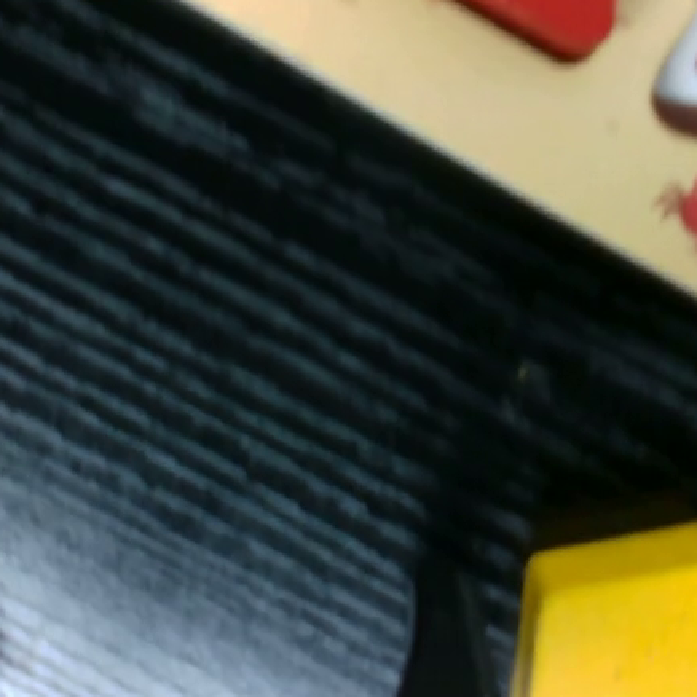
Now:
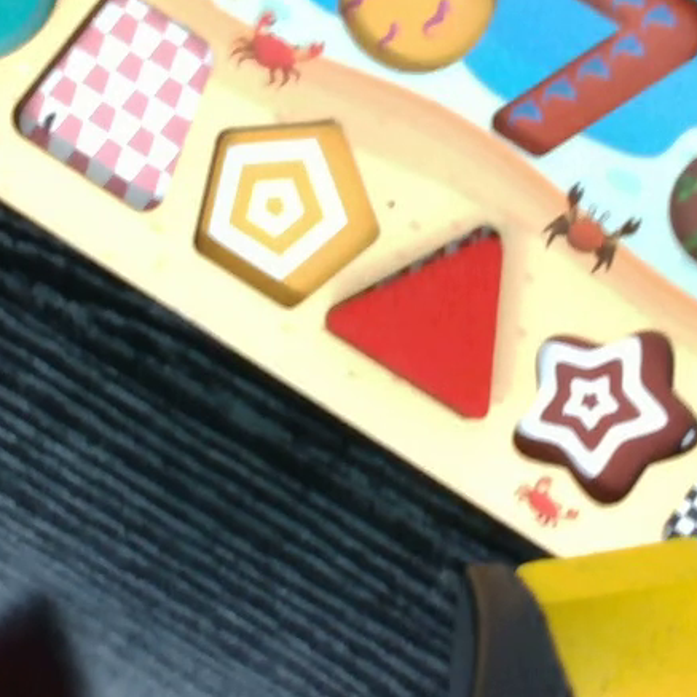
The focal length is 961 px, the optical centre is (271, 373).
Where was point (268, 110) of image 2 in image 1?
out of view
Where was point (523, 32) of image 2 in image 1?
out of view
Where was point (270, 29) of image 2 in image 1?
out of view
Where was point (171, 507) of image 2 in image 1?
[55, 287]
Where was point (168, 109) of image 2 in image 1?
out of view
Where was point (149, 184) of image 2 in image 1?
out of view
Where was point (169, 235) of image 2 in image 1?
out of view
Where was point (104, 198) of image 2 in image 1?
out of view
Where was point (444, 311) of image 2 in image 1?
out of view
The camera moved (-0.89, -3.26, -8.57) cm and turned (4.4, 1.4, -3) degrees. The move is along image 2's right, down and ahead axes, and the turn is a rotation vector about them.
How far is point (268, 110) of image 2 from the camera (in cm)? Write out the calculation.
Match in image 1: out of view, so can't triangulate
Depth by eye ≈ 18.6 cm
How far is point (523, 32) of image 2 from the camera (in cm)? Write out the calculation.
Match in image 1: out of view, so can't triangulate
Depth by eye ≈ 18.3 cm
